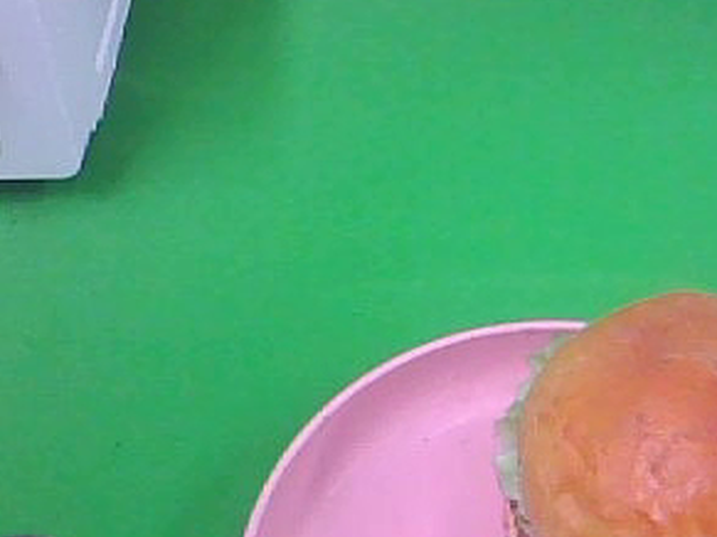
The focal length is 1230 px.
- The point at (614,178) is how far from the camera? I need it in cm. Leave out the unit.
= 52.7
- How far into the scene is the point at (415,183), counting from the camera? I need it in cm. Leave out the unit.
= 53.0
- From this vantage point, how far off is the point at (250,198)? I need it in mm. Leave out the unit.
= 529
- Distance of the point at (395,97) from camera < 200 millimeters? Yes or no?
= no
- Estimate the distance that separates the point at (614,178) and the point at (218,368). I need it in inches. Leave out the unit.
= 7.5
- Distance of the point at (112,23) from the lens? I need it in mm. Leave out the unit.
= 569
